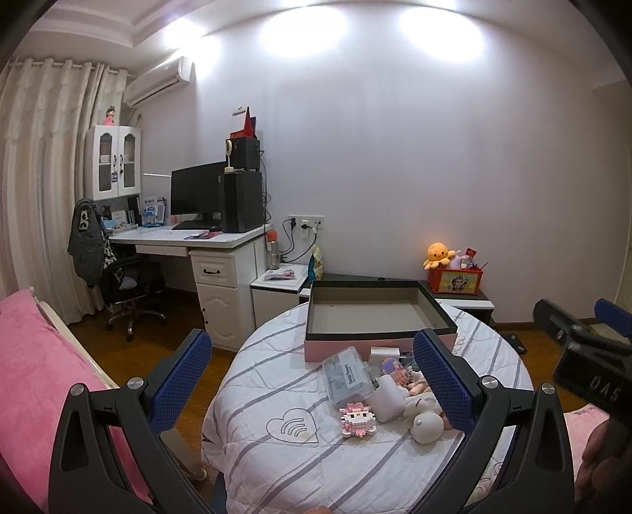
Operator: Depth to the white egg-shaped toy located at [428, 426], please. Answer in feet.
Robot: That's 0.7 feet.
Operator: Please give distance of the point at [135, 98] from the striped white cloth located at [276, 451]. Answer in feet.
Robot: That's roughly 9.1 feet.
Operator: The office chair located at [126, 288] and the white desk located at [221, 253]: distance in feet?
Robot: About 2.9 feet apart.
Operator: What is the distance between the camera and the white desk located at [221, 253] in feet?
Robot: 4.0 feet from the camera.
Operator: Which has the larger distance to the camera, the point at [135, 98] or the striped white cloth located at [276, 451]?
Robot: The point at [135, 98] is farther.
